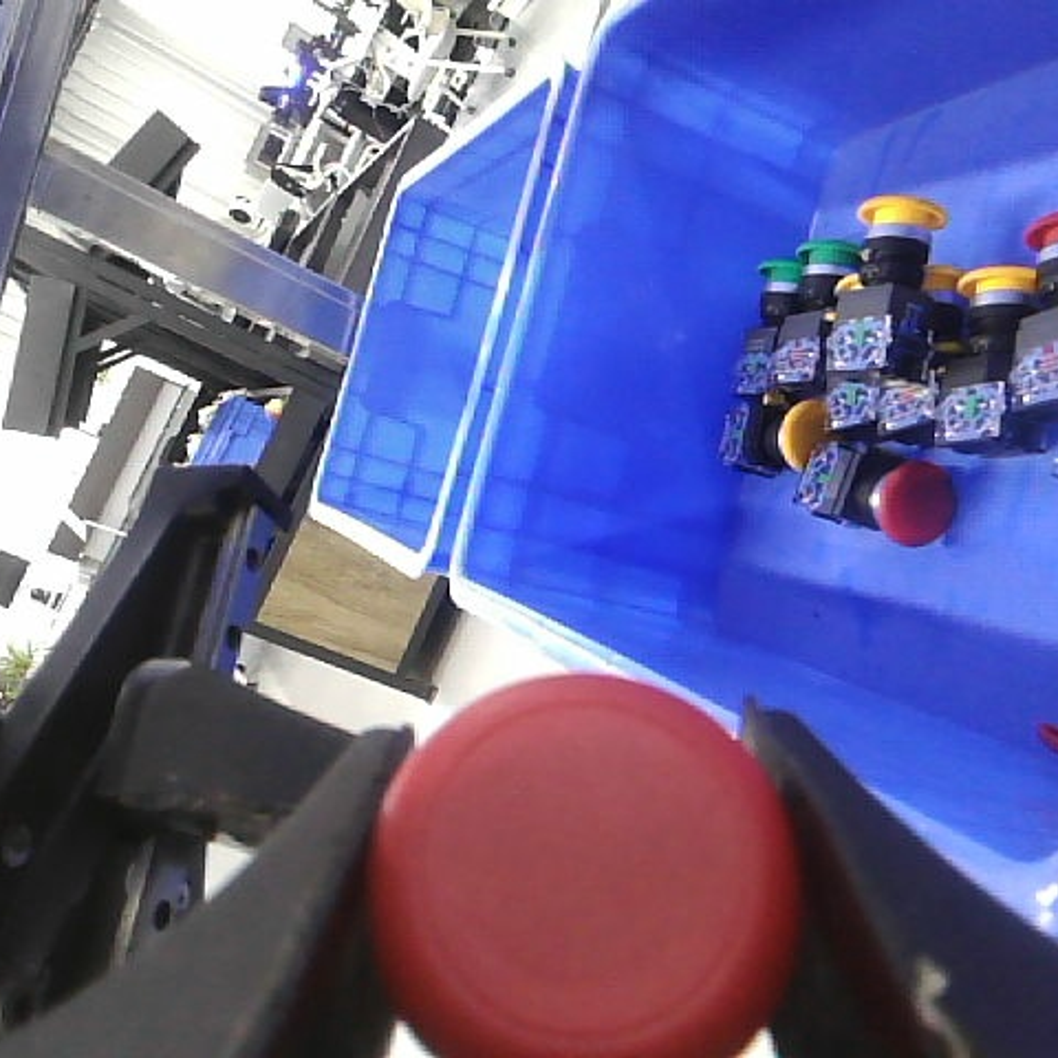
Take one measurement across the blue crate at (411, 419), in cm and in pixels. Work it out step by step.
Actual size ≈ 31.6 cm
Edge pixels: (374, 551), (489, 121)
Size in the image = sqrt((489 - 374)^2 + (551 - 121)^2) = 445 px
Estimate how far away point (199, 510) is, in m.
0.172
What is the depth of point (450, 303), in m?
1.005
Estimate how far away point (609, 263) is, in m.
0.609
